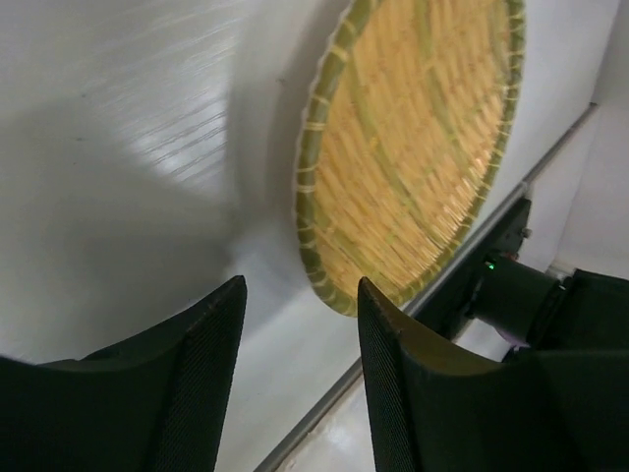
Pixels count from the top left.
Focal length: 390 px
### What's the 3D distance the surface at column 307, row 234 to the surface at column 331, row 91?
0.049 meters

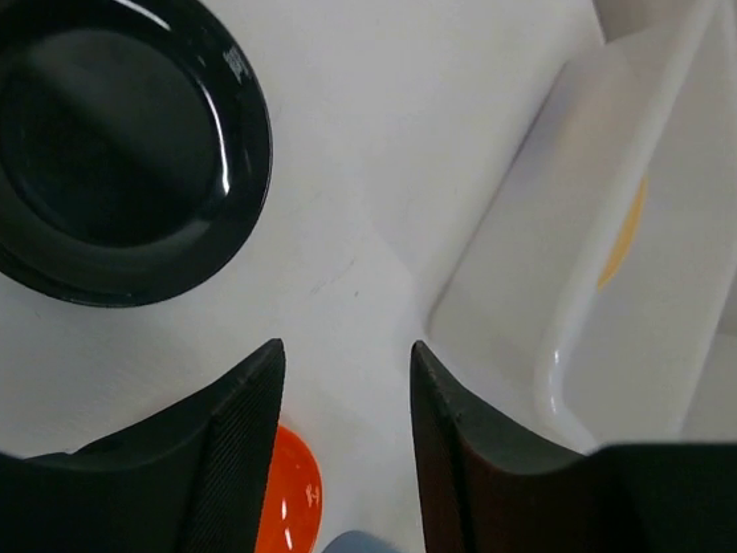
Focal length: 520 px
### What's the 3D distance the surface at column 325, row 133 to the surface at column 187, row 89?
0.093 meters

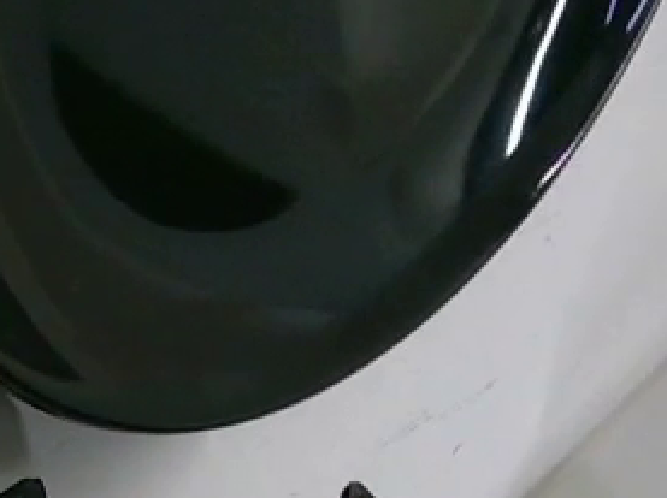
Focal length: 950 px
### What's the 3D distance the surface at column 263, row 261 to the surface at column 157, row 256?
0.022 meters

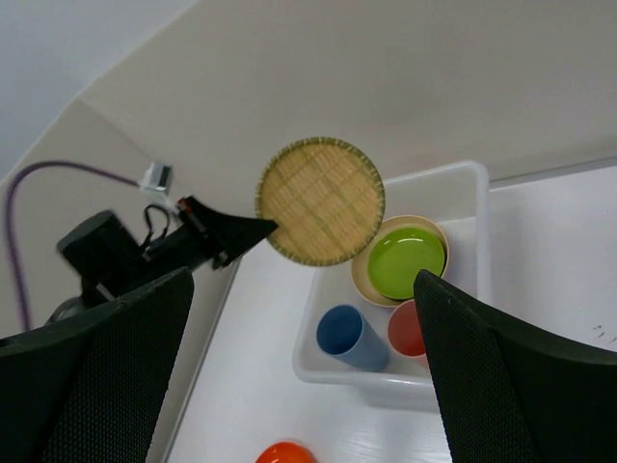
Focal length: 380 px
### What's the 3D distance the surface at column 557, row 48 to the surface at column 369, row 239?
0.383 meters

